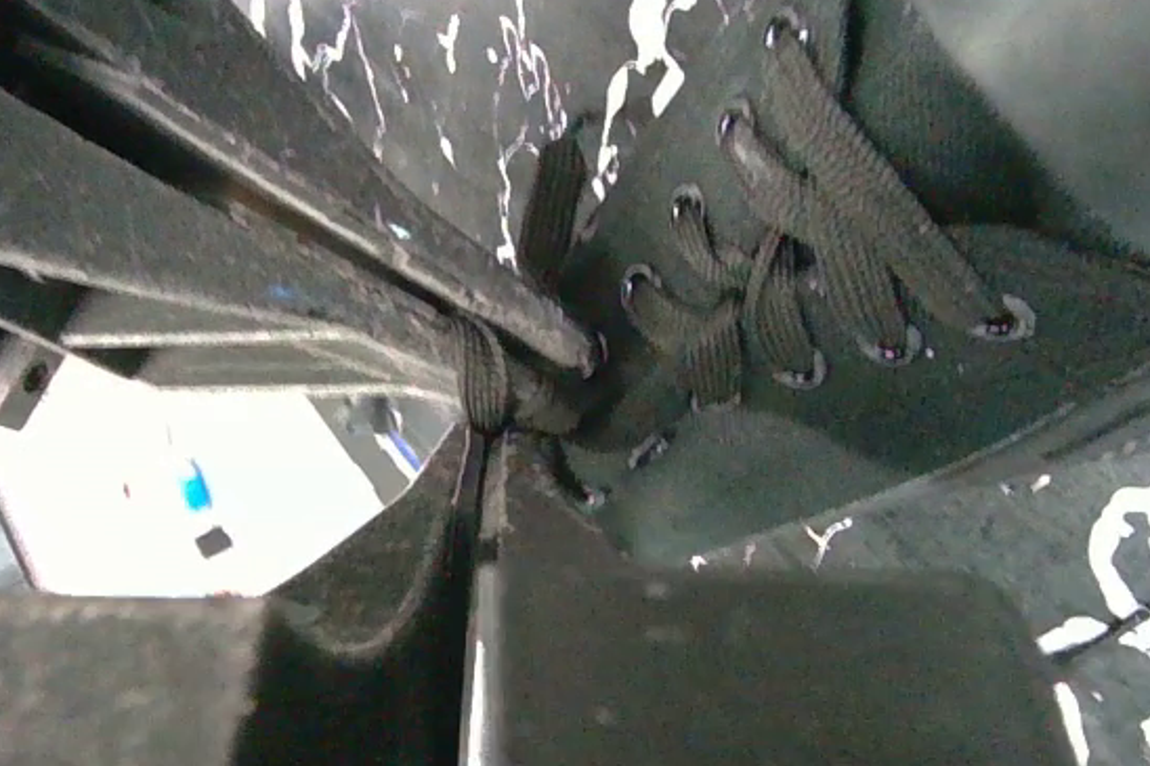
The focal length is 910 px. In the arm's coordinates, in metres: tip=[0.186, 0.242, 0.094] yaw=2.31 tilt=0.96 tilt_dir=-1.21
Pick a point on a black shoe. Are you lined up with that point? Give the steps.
Black shoe: at (1012, 215)
Going straight down, the gripper lands at: (799, 288)
Gap right in the image ~ 0.055 m
Gap up in the image ~ 0.050 m
Image right, in the arm's axes = (cos(yaw), sin(yaw)) = (cos(2.31), sin(2.31)) = (-0.674, 0.739)
Image up, in the arm's axes = (-sin(yaw), cos(yaw)) = (-0.739, -0.674)
Move = gap right * image right + gap up * image up = 0.055 * (-0.674, 0.739) + 0.050 * (-0.739, -0.674) = (-0.074, 0.007) m
Goal = tip + move = (0.186, 0.242) + (-0.074, 0.007) = (0.112, 0.249) m
Length of the move = sqrt((-0.074)**2 + 0.007**2) = 0.074 m
Lined up (within 0.02 m)? 0.074 >= 0.02, so no
